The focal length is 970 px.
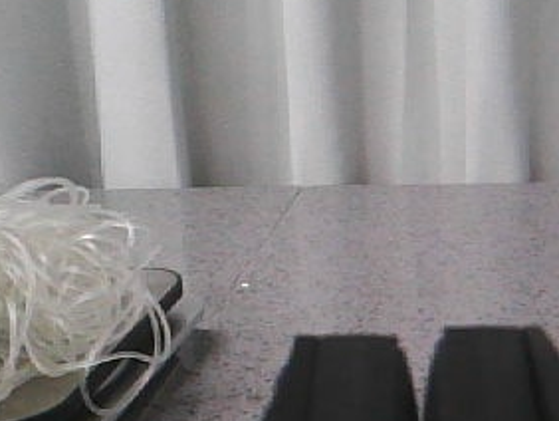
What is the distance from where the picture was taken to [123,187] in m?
0.781

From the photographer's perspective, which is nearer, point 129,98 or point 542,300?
point 542,300

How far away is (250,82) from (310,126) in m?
0.063

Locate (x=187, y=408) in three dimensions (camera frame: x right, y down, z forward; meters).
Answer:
(-0.037, 0.080, 0.416)

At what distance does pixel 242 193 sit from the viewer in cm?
73.7

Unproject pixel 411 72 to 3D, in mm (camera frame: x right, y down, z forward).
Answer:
(99, -104, 727)

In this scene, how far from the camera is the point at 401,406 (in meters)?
0.092

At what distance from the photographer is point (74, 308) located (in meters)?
0.368

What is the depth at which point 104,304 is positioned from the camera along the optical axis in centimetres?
38.1

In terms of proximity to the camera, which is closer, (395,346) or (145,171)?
(395,346)

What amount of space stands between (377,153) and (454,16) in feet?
0.399

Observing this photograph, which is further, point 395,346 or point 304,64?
point 304,64

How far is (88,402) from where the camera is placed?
1.191ft

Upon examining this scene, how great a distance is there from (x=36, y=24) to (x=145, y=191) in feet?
0.509

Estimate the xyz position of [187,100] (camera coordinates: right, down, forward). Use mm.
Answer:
(-70, -85, 757)

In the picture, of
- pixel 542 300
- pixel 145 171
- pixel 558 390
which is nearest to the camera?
pixel 558 390

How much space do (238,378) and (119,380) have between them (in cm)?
6.7

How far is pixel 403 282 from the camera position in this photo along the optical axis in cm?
53.3

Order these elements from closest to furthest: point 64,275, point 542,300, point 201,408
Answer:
point 64,275 → point 201,408 → point 542,300

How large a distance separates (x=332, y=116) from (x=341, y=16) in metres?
0.075

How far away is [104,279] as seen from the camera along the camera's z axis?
1.246ft

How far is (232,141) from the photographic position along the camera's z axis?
2.544 ft

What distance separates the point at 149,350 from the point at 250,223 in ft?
0.840
